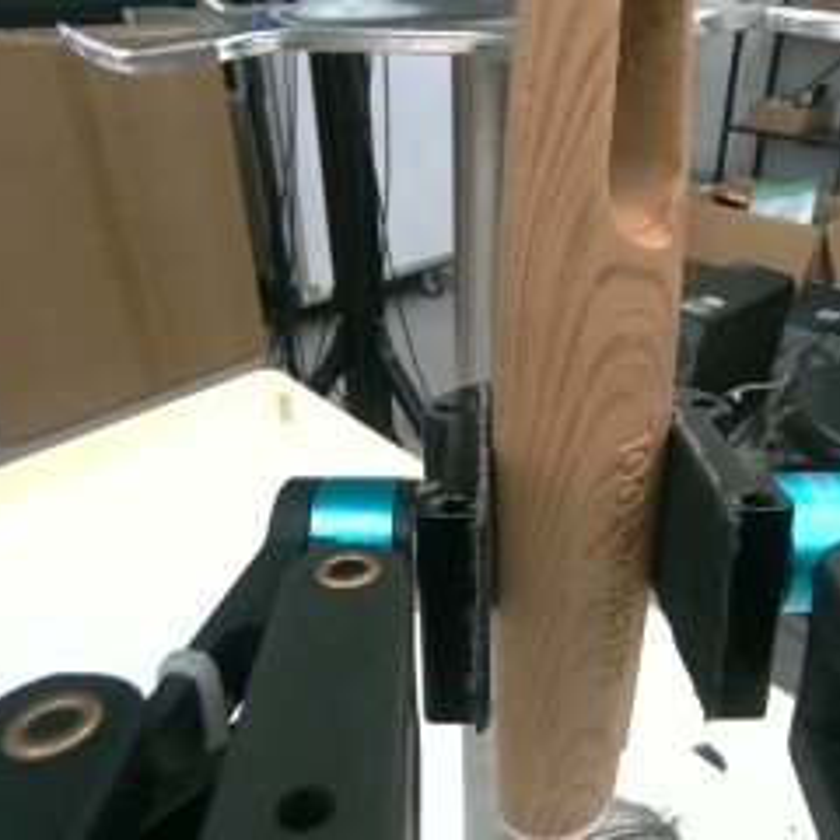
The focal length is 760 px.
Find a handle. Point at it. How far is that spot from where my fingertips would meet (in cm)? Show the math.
Where the fingertips would meet: at (550, 476), depth ~ 11.2 cm
Handle: at (589, 404), depth ~ 8.8 cm
Ahead = object depth - fingertip depth = 8.8 - 11.2 = -2.4 cm
Right of the fingertips ~ 0.3 cm
Down from the fingertips ~ -1.0 cm
Straight-line distance = sqrt(ahead**2 + right**2 + down**2) = sqrt((-2.4)**2 + 0.3**2 + (-1.0)**2) = 2.6 cm
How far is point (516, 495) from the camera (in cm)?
9.5
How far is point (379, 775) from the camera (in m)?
0.048
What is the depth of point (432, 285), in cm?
281.3
